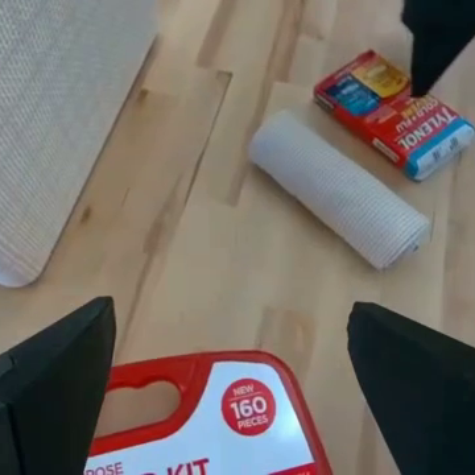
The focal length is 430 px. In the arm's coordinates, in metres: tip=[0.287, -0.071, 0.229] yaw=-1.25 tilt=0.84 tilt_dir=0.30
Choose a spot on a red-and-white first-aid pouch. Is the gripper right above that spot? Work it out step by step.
Red-and-white first-aid pouch: pixel (239, 429)
Spot straight below the gripper: (207, 402)
Error right in the image: about 0.018 m
Error up in the image: about -0.015 m
Image right, in the arm's axes = (cos(yaw), sin(yaw)) = (cos(-1.25), sin(-1.25)) = (0.315, -0.949)
Image up, in the arm's axes = (-sin(yaw), cos(yaw)) = (0.949, 0.315)
Move = error right * image right + error up * image up = 0.018 * (0.315, -0.949) + (-0.015) * (0.949, 0.315) = (-0.009, -0.022) m
Target = tip + move = (0.287, -0.071) + (-0.009, -0.022) = (0.278, -0.093) m
Distance to move = sqrt((-0.009)^2 + (-0.022)^2) = 0.024 m
Lined up (within 0.02 m)? 0.024 >= 0.02, so no
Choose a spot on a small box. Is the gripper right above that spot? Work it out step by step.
Small box: pixel (413, 127)
Spot straight below the gripper: (207, 402)
Error right in the image: about 0.195 m
Error up in the image: about 0.240 m
Image right, in the arm's axes = (cos(yaw), sin(yaw)) = (cos(-1.25), sin(-1.25)) = (0.315, -0.949)
Image up, in the arm's axes = (-sin(yaw), cos(yaw)) = (0.949, 0.315)
Move = error right * image right + error up * image up = 0.195 * (0.315, -0.949) + 0.240 * (0.949, 0.315) = (0.289, -0.109) m
Target = tip + move = (0.287, -0.071) + (0.289, -0.109) = (0.576, -0.180) m
Distance to move = sqrt(0.289^2 + (-0.109)^2) = 0.309 m
Lined up (within 0.02 m)? 0.309 >= 0.02, so no
